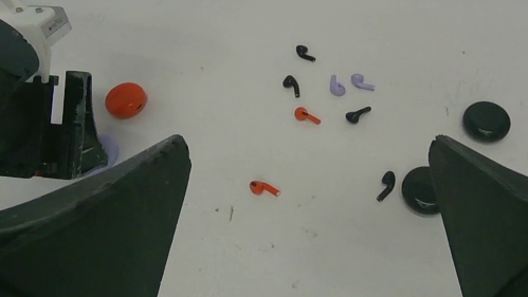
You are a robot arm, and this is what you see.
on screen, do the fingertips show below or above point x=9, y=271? Above
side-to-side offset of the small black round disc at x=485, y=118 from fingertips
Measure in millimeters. Right: 186 mm
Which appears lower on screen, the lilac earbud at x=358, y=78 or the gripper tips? The gripper tips
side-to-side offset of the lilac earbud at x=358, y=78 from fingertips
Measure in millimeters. Right: 56 mm
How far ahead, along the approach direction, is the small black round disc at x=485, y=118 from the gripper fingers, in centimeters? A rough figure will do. About 18 cm
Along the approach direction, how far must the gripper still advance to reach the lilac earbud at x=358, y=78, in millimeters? About 258 mm
